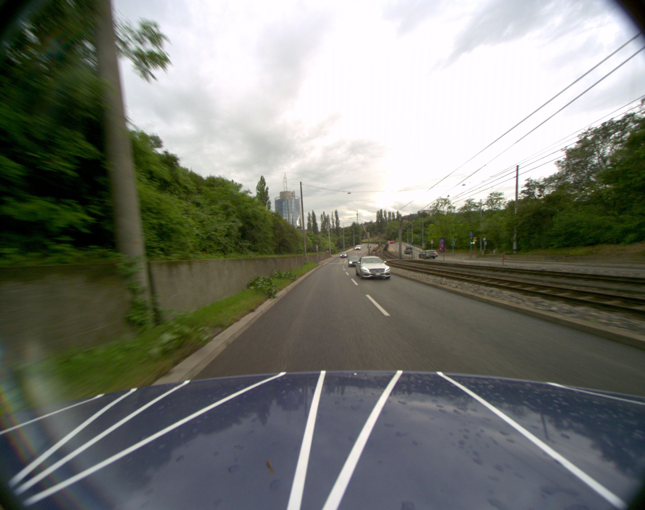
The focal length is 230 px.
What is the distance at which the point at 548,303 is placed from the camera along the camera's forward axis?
6.83 metres

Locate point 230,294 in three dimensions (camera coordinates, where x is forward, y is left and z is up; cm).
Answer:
(762, 315, -124)

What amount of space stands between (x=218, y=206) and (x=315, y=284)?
21.5 ft

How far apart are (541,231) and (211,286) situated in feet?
117

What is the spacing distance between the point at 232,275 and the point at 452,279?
36.6ft

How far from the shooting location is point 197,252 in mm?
8145

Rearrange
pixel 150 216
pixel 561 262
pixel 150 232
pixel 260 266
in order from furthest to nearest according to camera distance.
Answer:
1. pixel 561 262
2. pixel 260 266
3. pixel 150 216
4. pixel 150 232

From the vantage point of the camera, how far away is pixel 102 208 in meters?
4.41

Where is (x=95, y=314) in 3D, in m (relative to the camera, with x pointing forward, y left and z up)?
(3.27, 3.29, -0.82)

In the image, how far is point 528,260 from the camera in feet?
88.3

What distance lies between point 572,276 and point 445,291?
7.83 meters

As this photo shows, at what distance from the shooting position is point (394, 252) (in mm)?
69631

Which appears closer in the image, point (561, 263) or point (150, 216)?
point (150, 216)

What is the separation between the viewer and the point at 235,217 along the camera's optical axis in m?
11.8

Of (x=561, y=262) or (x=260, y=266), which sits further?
(x=561, y=262)

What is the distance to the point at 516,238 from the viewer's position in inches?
1179

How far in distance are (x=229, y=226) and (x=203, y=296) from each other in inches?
171

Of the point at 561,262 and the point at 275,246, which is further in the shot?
the point at 561,262

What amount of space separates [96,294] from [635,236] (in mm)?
32051

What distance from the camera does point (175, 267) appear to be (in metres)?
5.24

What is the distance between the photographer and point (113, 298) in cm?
358

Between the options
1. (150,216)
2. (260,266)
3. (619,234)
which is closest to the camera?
(150,216)

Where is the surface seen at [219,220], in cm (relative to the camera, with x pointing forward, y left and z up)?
(971, 448, 160)
